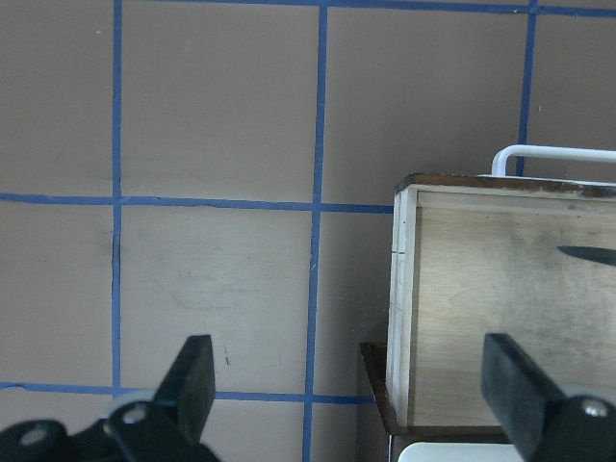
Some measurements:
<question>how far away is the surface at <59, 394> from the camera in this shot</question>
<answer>54.4 cm</answer>
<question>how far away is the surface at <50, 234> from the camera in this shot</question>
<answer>53.8 cm</answer>
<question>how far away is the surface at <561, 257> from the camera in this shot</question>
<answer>40.6 cm</answer>
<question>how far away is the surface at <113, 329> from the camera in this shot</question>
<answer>54.1 cm</answer>
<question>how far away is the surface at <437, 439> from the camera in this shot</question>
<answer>33.8 cm</answer>
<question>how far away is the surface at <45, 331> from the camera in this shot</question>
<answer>54.2 cm</answer>
